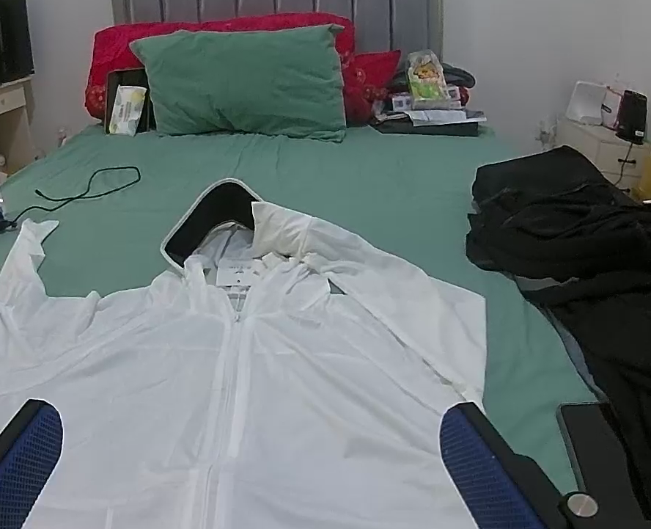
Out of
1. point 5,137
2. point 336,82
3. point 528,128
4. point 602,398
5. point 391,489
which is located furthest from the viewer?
point 528,128

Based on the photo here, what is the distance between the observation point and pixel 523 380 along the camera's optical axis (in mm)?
463

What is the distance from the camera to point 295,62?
1.235 meters

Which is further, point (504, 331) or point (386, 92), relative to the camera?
point (386, 92)

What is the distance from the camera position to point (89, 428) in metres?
0.369

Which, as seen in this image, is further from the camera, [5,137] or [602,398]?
[5,137]

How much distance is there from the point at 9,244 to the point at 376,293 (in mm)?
679

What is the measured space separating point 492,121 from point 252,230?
178.1 centimetres

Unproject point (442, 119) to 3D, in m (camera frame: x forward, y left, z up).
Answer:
(1.361, -0.383, 0.457)

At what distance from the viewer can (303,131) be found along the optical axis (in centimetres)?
129.7

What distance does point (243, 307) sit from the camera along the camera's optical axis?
0.556 m

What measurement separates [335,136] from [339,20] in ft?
1.919

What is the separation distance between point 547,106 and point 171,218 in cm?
202.0

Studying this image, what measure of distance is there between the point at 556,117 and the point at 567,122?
0.104 meters

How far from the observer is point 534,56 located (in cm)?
189.0

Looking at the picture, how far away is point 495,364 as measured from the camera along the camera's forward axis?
0.487 m

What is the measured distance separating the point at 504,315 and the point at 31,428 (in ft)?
1.892

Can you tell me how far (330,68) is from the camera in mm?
1254

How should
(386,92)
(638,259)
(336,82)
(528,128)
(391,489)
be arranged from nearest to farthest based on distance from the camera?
(391,489) → (638,259) → (336,82) → (386,92) → (528,128)

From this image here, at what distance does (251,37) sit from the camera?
4.105ft

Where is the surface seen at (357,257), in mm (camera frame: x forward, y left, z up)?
(642, -46, 10)

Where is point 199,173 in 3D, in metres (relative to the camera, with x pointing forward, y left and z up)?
(1.022, 0.293, 0.217)
